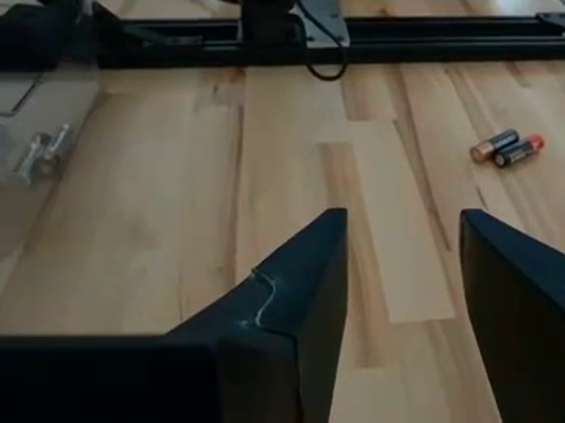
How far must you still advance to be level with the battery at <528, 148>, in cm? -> 30.5 cm
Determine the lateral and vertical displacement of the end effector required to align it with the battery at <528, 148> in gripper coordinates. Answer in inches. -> Right by 5.4 in, down by 3.9 in
